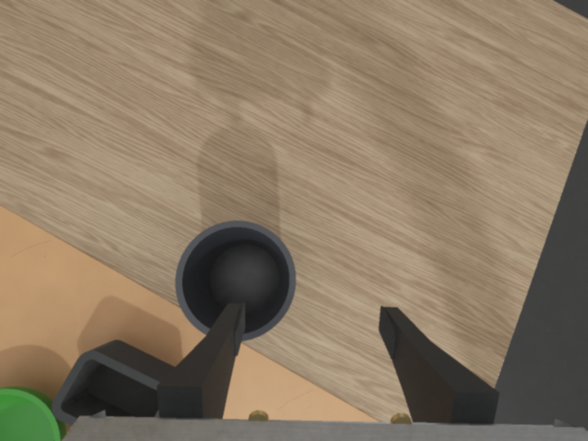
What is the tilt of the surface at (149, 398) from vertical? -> 90 degrees
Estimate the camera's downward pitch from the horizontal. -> 79 degrees
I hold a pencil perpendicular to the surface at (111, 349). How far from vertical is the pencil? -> 90 degrees
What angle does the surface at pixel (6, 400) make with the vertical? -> 43 degrees
